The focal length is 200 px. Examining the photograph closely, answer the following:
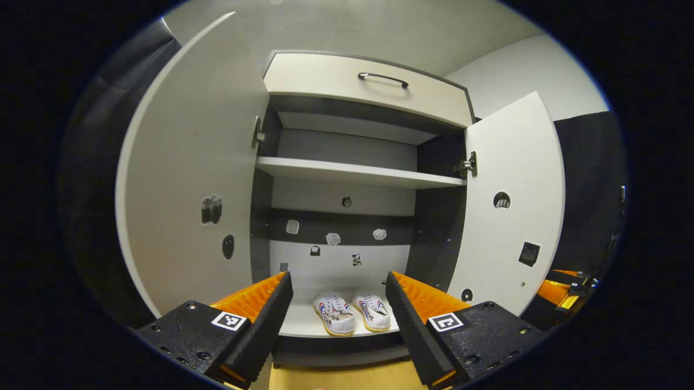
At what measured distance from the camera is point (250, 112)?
253 mm

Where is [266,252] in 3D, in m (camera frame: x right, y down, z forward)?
(-0.244, 0.202, 0.527)

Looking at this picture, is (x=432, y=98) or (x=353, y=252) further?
(x=353, y=252)

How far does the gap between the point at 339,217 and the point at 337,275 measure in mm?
235

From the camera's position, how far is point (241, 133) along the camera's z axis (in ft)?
0.770

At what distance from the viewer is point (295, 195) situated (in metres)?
0.584

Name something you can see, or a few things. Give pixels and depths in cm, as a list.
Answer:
- handle (391, 78): 34.7 cm

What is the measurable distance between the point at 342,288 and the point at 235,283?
0.477 meters

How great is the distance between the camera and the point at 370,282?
2.070ft

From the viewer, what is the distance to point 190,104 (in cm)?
10.6

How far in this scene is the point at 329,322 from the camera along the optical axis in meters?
0.346

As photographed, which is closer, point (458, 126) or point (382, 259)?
point (458, 126)

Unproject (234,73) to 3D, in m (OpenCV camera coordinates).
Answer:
(-0.141, -0.175, 0.163)

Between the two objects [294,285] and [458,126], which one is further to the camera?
[294,285]

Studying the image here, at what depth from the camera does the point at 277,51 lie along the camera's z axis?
322mm

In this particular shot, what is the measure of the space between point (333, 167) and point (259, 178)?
7.73 inches

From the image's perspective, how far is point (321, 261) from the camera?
60.1 centimetres

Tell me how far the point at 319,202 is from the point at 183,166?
0.484 m
